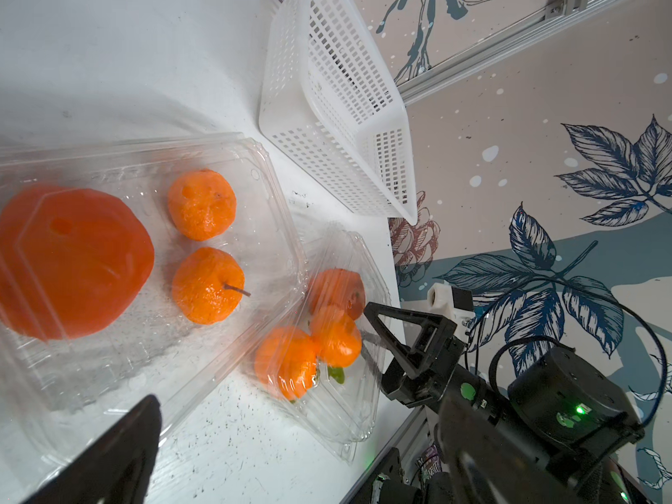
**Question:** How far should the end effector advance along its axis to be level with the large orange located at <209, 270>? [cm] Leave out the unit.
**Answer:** 13.2

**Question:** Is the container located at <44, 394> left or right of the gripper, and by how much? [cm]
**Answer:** left by 15.3

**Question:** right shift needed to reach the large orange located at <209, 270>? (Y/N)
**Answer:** N.

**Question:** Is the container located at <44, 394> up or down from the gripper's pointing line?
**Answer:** down

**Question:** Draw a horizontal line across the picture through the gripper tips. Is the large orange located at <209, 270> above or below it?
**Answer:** Above.

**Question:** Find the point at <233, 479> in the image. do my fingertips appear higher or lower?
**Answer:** Higher.

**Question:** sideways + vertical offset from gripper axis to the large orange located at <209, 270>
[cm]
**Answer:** left by 7.2 / down by 3.0

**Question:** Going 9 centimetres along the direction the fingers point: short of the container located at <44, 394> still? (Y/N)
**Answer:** N.

